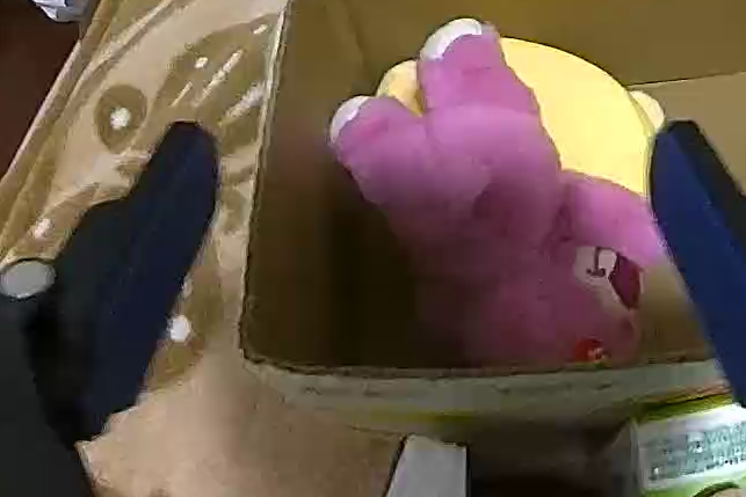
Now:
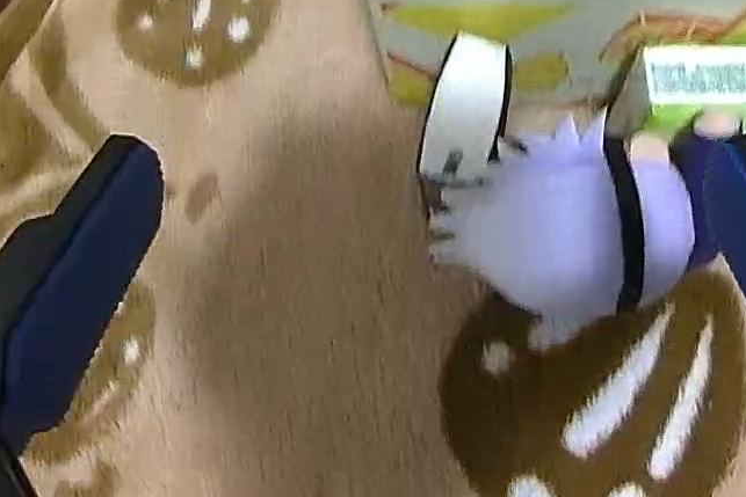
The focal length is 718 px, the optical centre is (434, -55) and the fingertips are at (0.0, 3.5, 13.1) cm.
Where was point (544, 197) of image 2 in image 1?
out of view
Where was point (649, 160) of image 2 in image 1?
out of view
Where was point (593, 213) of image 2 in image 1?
out of view
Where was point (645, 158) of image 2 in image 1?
out of view
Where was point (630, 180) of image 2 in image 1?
out of view
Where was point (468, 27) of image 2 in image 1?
[419, 423]
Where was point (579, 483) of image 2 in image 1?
out of view
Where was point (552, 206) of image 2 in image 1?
out of view
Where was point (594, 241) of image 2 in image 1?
out of view
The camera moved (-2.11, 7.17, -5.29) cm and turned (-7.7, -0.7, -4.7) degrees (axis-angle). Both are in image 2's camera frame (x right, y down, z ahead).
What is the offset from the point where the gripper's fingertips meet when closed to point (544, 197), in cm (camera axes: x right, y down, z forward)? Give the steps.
Same point in image 1: out of view, so can't triangulate
Depth ~ 18.0 cm
Right of the camera ~ 2.9 cm
Down from the camera ~ 6.7 cm
Offset = (right, down, depth) - fingertips = (2.9, 6.7, 18.0) - (0.0, 3.5, 13.1) = (2.9, 3.2, 4.9) cm
Between the fingers? no
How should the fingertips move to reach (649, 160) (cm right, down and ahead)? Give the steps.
Same point in image 1: out of view, so can't triangulate
Depth ~ 18.5 cm
Right of the camera ~ 5.9 cm
Down from the camera ~ 5.9 cm
Offset = (right, down, depth) - fingertips = (5.9, 5.9, 18.5) - (0.0, 3.5, 13.1) = (5.9, 2.4, 5.4) cm
Between the fingers? no
